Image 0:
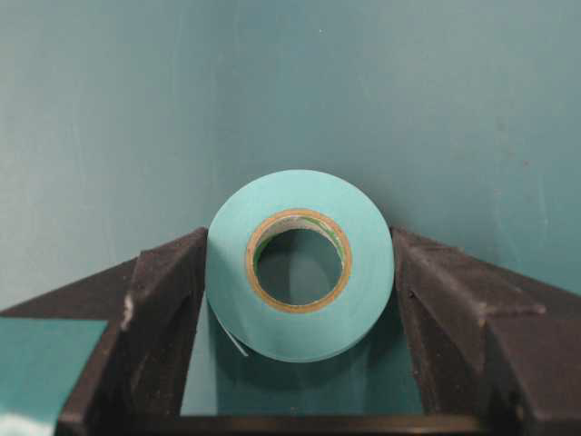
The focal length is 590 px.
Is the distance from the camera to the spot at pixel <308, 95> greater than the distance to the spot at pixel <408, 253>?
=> Yes.
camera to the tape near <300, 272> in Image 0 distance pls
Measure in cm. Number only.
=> 17.3
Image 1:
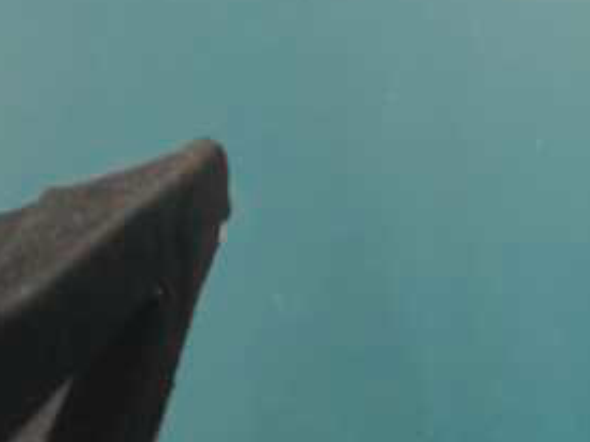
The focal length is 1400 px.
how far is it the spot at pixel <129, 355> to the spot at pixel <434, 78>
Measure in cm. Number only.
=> 19.6
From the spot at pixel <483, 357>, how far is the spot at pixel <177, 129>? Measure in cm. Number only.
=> 8.5
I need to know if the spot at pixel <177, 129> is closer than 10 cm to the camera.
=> No.
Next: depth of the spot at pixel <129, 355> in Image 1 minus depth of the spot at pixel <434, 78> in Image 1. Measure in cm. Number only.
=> -18.5
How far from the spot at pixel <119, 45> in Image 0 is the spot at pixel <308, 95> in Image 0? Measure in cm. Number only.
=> 6.8
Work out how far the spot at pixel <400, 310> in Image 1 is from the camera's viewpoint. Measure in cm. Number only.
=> 28.4
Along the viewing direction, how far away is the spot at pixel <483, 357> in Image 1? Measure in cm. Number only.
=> 27.9
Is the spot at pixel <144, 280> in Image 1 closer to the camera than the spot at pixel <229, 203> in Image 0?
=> Yes.
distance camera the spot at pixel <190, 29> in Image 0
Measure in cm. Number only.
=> 20.0
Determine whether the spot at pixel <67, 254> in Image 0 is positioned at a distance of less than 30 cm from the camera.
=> Yes.
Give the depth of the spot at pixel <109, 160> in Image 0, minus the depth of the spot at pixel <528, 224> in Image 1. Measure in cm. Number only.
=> -10.8
